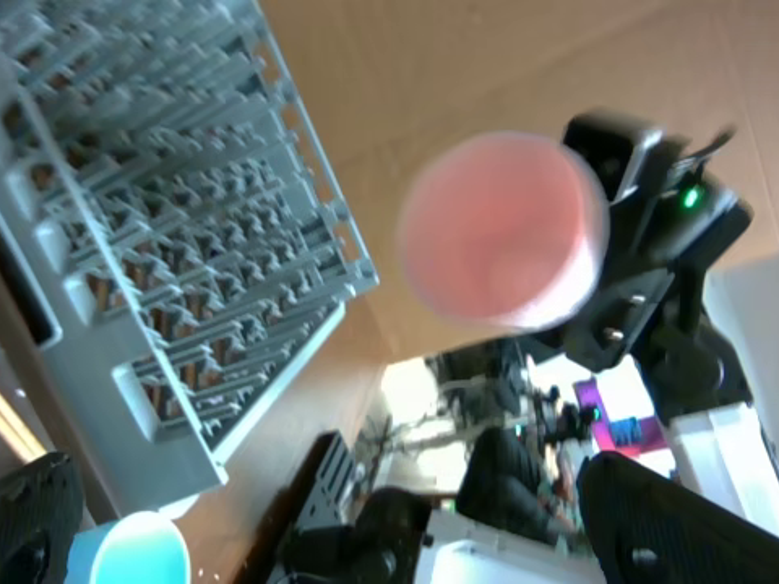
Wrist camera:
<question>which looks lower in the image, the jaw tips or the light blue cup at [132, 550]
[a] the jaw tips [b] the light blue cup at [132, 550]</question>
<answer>[b] the light blue cup at [132, 550]</answer>
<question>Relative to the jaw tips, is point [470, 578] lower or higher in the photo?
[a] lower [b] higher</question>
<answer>[a] lower</answer>
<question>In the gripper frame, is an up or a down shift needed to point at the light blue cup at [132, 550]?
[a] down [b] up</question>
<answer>[a] down</answer>
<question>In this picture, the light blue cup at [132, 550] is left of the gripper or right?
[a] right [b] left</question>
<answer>[b] left</answer>
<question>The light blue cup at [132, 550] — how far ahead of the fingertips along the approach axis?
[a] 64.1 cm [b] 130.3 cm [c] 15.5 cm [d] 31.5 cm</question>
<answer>[c] 15.5 cm</answer>
